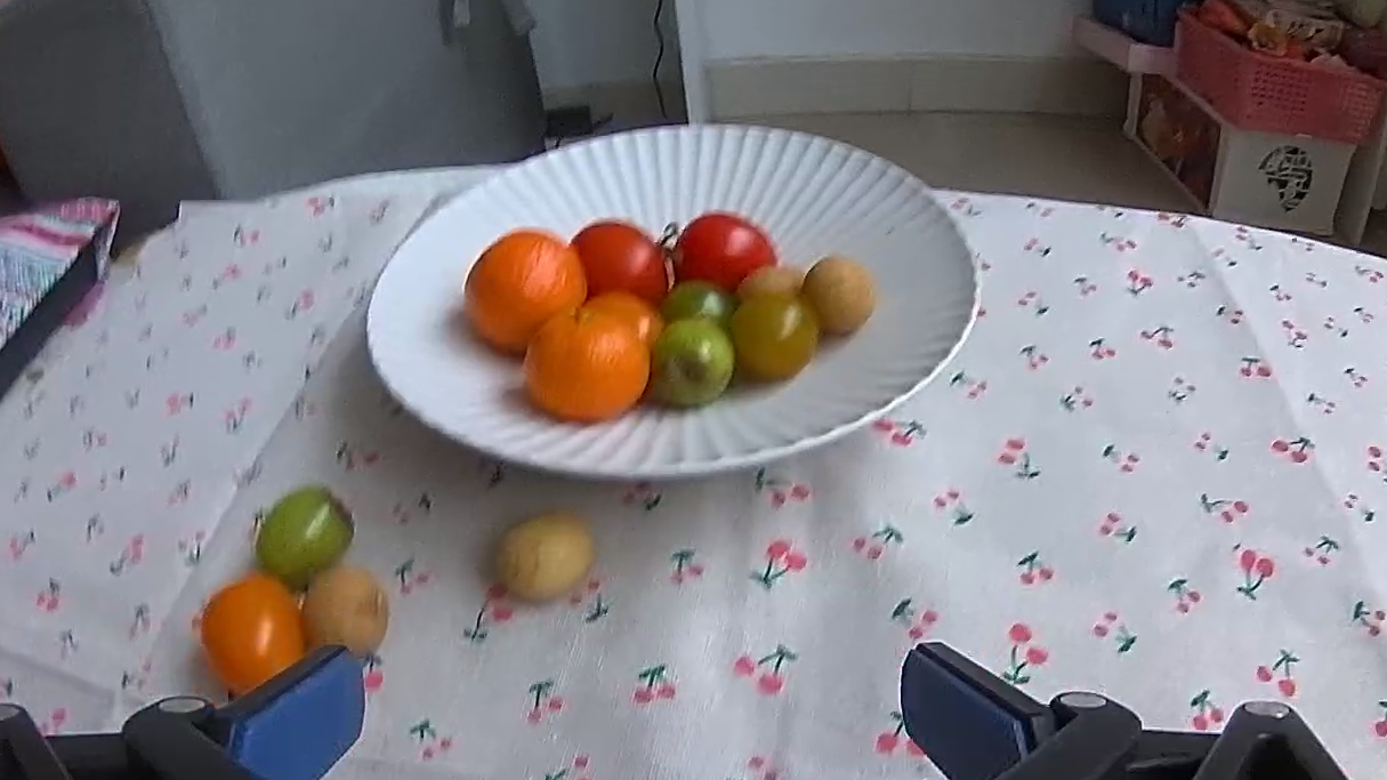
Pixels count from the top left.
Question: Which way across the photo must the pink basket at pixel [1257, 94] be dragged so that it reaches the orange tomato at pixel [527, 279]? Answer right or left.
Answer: left

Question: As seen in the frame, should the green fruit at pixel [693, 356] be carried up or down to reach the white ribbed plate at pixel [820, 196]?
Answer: up

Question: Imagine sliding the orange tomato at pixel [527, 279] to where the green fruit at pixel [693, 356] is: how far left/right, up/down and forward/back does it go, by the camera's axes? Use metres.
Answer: 0.052 to the right, then 0.028 down, then 0.018 back

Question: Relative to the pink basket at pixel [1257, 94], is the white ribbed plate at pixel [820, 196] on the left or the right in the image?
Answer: left

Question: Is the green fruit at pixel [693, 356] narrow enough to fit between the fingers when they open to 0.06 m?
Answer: Yes

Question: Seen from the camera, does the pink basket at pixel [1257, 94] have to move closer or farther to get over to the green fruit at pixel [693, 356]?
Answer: closer

